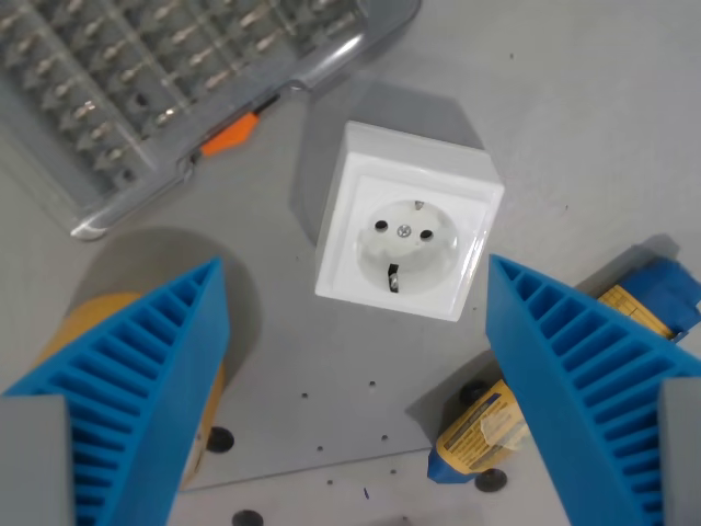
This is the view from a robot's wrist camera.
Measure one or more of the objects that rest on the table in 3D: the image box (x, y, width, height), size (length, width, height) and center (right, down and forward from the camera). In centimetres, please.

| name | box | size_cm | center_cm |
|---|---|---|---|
| white power socket | [315, 122, 189, 199] | [6.2, 6.1, 5.0] | [2.0, -2.0, 27.5] |

